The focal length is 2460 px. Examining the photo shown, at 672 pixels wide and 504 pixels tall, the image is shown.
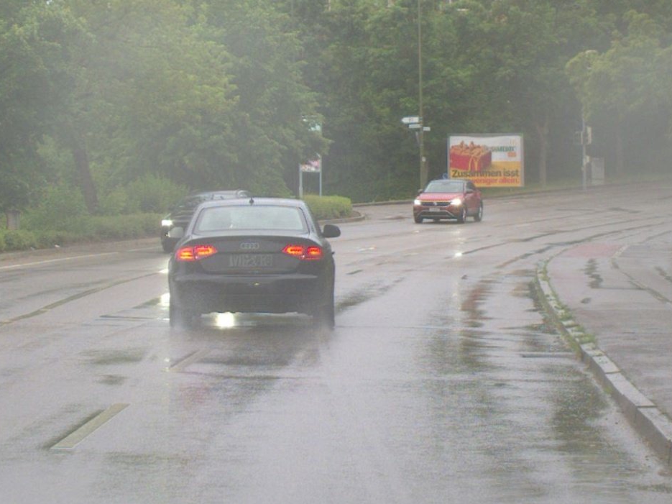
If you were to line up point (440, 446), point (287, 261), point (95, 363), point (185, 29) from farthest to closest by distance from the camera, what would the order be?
point (185, 29), point (287, 261), point (95, 363), point (440, 446)

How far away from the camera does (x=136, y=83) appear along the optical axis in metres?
63.9

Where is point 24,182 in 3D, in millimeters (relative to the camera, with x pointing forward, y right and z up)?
(58140, -7379, 1632)

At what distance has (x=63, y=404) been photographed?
16053mm

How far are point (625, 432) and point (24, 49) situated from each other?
4355 centimetres

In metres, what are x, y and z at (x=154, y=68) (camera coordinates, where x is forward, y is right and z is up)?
(65.04, -4.82, 4.82)

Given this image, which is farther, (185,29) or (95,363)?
(185,29)

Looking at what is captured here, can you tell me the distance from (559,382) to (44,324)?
787 cm

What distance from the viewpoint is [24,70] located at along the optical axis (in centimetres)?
5730

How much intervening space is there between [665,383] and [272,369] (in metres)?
8.53

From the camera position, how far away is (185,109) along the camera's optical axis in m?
75.0

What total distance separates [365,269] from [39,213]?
31.8 meters

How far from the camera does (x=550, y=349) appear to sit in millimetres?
22063

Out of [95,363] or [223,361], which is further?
[223,361]

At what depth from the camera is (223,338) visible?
22.8 m

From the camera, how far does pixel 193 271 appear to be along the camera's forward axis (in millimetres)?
24909

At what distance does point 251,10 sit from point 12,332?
178 feet

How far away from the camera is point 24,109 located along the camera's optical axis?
59887mm

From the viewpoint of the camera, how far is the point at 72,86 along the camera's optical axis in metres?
59.2

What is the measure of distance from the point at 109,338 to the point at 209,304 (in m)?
2.43

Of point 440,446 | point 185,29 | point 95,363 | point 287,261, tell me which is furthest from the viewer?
point 185,29

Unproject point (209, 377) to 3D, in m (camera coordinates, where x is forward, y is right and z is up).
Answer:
(24.98, -1.28, -1.26)

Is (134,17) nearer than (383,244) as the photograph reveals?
No
